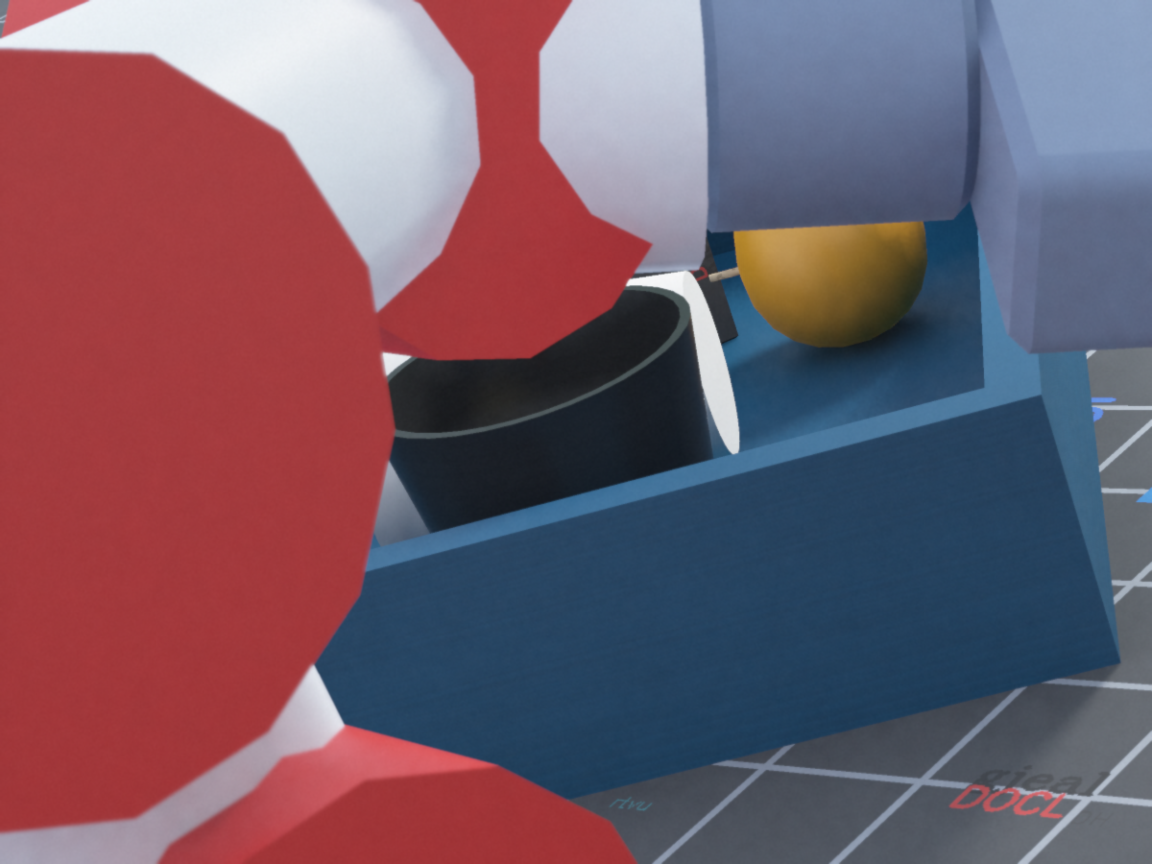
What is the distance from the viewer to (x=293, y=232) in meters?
0.474

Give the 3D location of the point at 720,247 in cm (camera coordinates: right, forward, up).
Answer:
(5.0, 132.5, 6.4)

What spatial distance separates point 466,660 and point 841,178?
0.871 feet

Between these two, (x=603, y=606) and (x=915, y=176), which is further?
(x=603, y=606)

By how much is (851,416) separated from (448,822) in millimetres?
662

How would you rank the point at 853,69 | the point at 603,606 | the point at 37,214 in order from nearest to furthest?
the point at 37,214
the point at 853,69
the point at 603,606

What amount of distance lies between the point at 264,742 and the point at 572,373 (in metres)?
0.562

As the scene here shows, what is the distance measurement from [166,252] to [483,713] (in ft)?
1.691

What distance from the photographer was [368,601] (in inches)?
37.77

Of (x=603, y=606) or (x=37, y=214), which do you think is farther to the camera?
(x=603, y=606)

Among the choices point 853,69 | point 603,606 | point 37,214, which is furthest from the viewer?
point 603,606

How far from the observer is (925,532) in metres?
0.939

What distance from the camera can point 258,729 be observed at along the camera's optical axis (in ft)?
1.566

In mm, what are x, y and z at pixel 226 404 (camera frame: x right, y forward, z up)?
(-43, 470, 3)

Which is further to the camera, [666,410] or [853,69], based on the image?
[666,410]

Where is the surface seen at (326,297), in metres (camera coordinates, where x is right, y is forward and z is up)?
(-0.031, 0.478, 0.017)

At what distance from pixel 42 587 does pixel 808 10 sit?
30.7cm

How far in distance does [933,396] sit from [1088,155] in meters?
0.454

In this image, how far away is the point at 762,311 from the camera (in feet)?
3.900

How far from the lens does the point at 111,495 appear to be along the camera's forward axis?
461 mm

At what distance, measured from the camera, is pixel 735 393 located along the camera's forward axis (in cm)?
119.7

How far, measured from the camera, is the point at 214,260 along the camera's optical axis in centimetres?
46.7

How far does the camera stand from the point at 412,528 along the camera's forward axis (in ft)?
3.606
